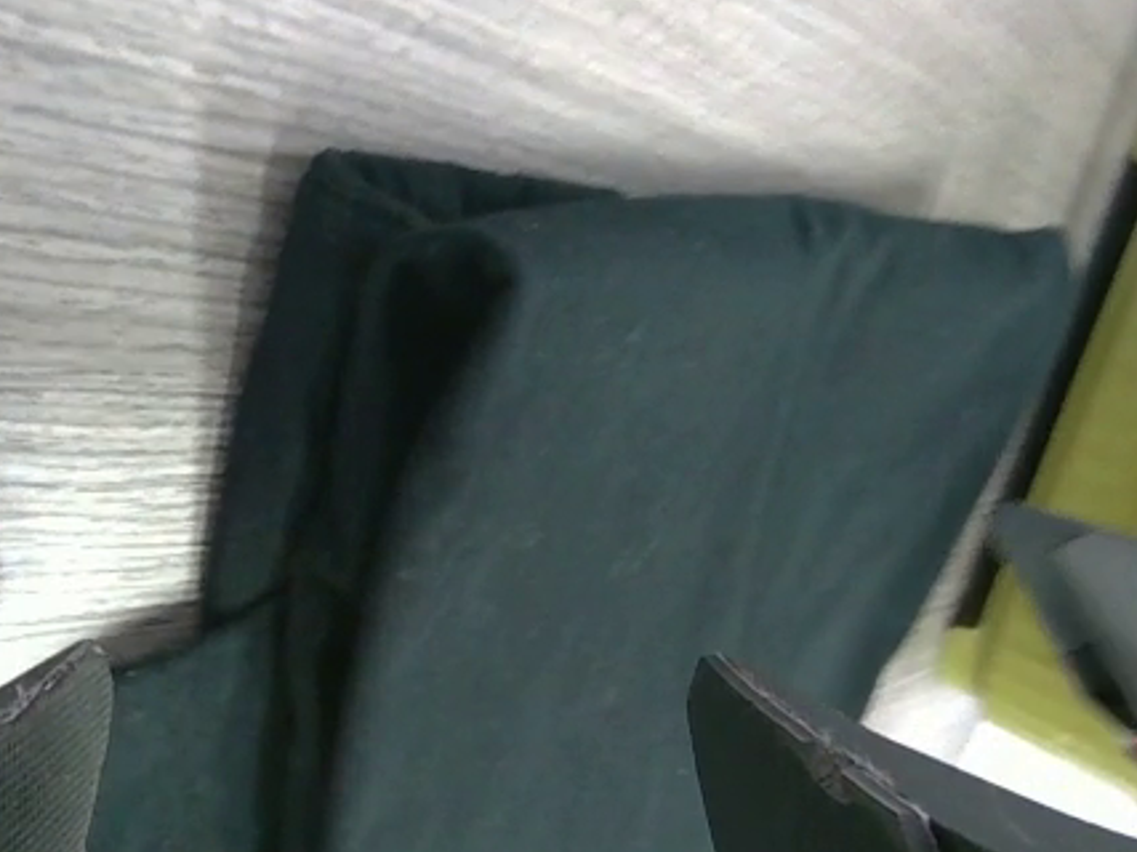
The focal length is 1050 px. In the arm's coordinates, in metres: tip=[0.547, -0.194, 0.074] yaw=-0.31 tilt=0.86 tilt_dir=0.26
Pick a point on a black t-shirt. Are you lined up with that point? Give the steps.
Black t-shirt: at (643, 584)
Spot straight below the gripper: (214, 554)
Offset right in the image ≈ 0.095 m
Offset up in the image ≈ -0.032 m
Image right, in the arm's axes = (cos(yaw), sin(yaw)) = (cos(-0.31), sin(-0.31)) = (0.952, -0.305)
Image up, in the arm's axes = (-sin(yaw), cos(yaw)) = (0.305, 0.952)
Move = offset right × image right + offset up × image up = 0.095 × (0.952, -0.305) + (-0.032) × (0.305, 0.952) = (0.081, -0.059) m
Goal = tip + move = (0.547, -0.194) + (0.081, -0.059) = (0.628, -0.253) m
Distance to move = √(0.081² + (-0.059)²) = 0.100 m
Lined up (within 0.02 m)? 0.100 ≥ 0.02, so no
